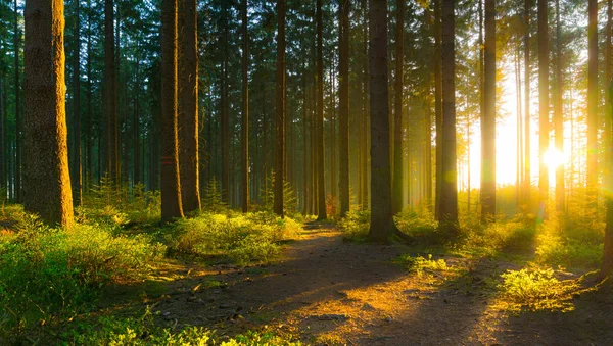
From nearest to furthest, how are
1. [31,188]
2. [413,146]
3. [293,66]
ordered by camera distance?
[31,188] < [293,66] < [413,146]

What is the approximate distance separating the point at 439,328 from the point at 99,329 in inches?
149

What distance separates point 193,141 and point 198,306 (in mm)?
8430

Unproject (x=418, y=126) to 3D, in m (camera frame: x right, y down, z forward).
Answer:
(12.76, -5.36, 37.97)

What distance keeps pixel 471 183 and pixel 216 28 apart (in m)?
29.2

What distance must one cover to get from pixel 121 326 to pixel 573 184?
1129 inches

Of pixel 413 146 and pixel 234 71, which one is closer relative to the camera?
pixel 234 71

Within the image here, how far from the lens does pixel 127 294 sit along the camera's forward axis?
4645mm

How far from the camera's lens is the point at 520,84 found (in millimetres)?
26406

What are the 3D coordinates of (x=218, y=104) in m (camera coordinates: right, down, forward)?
(-8.36, -6.48, 31.50)

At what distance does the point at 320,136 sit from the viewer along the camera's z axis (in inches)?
772

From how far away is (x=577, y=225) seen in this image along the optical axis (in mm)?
11992

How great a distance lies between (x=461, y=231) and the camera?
10.2m

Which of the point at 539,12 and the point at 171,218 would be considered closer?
the point at 171,218

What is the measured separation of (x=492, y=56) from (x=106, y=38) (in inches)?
649

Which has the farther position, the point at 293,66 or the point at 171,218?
the point at 293,66

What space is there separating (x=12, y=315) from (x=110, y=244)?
1827 millimetres

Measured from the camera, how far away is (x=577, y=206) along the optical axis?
13.2m

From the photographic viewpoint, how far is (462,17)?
1697 cm

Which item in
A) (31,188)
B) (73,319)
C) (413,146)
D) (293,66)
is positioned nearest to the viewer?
(73,319)

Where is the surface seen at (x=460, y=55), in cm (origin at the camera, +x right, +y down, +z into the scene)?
(825, -631, 1788)

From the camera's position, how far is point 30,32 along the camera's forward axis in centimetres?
591

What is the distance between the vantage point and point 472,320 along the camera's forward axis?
422cm
